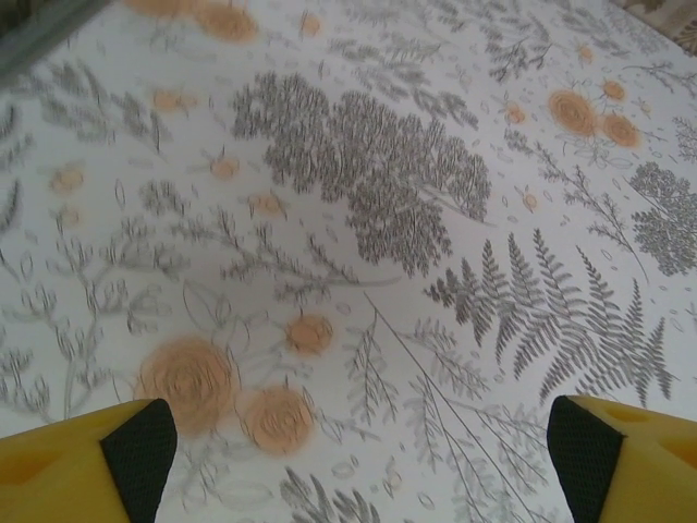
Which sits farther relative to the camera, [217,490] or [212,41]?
[212,41]

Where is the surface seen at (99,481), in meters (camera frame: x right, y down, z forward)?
(-0.041, 0.036, 0.068)

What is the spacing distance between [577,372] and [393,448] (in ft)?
0.372

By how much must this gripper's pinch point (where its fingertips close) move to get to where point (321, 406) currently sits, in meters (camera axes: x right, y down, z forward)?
(-0.015, 0.029, 0.092)

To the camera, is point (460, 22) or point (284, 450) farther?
point (460, 22)

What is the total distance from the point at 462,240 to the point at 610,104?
19.0cm

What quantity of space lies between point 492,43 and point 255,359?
275mm

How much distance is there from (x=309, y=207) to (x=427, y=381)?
0.104 meters

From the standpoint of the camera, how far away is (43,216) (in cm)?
18.2

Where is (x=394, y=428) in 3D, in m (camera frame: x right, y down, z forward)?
(0.019, 0.075, 0.191)

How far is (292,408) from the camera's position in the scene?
18.3 centimetres

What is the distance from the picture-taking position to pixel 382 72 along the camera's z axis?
266 mm

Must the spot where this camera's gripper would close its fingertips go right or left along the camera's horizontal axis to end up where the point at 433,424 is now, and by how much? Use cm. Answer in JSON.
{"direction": "right", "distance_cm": 3.6}

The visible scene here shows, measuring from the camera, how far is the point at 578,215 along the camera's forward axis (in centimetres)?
26.9

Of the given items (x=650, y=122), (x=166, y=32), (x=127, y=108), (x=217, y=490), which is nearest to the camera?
(x=217, y=490)

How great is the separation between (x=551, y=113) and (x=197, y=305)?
26.6cm

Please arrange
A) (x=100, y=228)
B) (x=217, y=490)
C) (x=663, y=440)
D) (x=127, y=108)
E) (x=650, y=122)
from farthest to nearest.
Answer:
1. (x=650, y=122)
2. (x=127, y=108)
3. (x=100, y=228)
4. (x=217, y=490)
5. (x=663, y=440)

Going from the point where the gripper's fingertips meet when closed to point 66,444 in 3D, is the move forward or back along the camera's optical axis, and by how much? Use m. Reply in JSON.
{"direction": "back", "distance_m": 0.024}

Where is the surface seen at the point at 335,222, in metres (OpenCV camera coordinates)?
(-0.008, -0.020, 0.220)

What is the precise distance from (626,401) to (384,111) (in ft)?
0.700

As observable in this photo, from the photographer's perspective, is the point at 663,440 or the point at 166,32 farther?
the point at 166,32

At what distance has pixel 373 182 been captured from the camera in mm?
235

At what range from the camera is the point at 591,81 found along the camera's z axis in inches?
12.68

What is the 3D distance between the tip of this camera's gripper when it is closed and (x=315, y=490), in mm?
101

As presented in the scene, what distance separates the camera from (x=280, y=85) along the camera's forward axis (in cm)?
24.0

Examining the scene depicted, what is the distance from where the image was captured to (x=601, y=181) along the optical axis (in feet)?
0.939

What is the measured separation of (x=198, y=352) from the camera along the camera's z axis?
180 millimetres
